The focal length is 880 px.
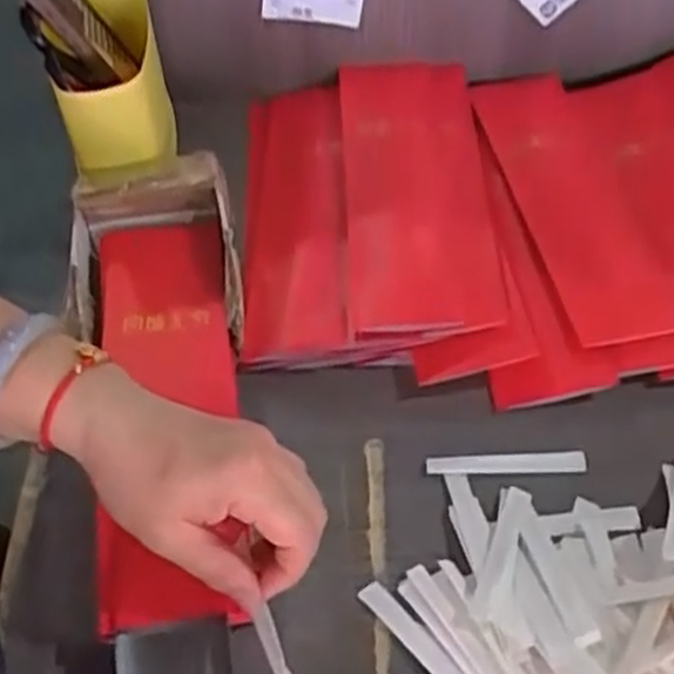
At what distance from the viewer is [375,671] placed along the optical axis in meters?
0.443

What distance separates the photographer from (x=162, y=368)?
0.560 m

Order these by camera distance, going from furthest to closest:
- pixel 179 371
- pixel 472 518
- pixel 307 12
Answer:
pixel 307 12 > pixel 179 371 > pixel 472 518

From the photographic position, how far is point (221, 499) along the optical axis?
1.260 ft

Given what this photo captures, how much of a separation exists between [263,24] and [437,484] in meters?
0.420

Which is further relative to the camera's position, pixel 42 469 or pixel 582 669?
pixel 42 469

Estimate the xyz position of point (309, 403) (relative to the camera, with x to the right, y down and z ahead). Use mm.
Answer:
(-18, 42, 561)

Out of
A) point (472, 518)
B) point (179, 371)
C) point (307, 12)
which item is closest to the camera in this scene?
point (472, 518)

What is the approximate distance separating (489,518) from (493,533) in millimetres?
13

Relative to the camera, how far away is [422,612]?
457mm

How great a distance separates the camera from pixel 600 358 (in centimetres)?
54.0

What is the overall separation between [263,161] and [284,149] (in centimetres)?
2.8

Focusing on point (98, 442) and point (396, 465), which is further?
point (396, 465)

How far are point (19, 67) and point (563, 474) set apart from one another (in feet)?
1.404

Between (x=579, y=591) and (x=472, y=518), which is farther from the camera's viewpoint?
(x=472, y=518)

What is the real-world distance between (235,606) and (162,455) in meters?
0.088

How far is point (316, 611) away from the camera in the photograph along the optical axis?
46.4cm

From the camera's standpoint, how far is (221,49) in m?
0.758

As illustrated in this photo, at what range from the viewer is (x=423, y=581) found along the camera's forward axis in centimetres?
46.4

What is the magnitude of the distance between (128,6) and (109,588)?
43.1cm

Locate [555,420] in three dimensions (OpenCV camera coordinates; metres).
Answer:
(0.133, 0.051, 0.534)

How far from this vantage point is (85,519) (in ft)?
1.650

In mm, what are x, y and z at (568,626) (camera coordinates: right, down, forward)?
(113, 141, 428)
